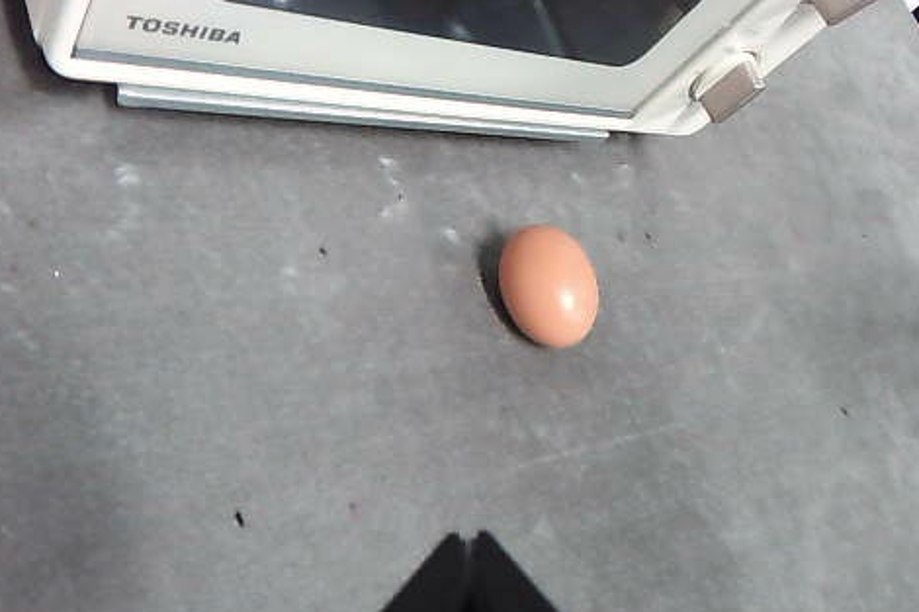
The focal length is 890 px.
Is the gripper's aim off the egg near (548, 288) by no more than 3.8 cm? Nope
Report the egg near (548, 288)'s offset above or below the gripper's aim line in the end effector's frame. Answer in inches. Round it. Down: 2 in
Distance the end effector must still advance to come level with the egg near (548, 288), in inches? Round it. 11 in
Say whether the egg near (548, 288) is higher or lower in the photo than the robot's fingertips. Higher
